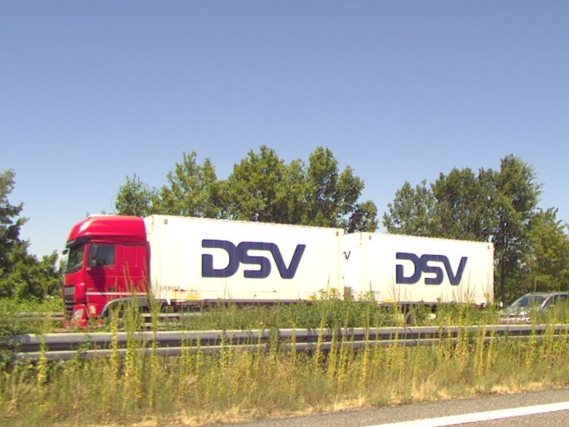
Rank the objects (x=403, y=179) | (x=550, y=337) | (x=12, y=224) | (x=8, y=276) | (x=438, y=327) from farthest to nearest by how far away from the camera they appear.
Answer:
(x=403, y=179) > (x=12, y=224) > (x=8, y=276) > (x=550, y=337) > (x=438, y=327)

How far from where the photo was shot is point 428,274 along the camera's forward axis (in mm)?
26467

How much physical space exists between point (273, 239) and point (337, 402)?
15.2 meters

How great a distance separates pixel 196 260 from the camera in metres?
20.7

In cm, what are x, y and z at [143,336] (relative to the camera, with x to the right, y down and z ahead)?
(-168, 141, 712)

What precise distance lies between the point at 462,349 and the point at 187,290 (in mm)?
12085

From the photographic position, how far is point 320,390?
7475 millimetres

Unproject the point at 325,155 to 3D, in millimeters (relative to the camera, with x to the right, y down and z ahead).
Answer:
(2332, -3155, 35676)

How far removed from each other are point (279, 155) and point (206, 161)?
486cm

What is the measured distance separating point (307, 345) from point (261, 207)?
27.8 metres

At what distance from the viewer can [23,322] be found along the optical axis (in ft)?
22.4

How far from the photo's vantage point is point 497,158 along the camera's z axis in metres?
44.3

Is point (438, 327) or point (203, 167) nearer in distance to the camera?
point (438, 327)

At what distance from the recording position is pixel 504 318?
11.3 m

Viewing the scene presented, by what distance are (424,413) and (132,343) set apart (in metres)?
3.40

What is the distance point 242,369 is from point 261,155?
1141 inches

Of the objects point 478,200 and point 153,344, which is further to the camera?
point 478,200

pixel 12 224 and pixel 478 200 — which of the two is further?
pixel 478 200

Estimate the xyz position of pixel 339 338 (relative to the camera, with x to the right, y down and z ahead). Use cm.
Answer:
(81, 174, 874)

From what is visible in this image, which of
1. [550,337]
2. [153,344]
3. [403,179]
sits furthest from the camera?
[403,179]

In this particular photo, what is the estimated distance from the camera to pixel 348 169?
35.8 meters

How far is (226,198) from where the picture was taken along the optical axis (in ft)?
117

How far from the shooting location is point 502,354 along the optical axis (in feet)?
32.8
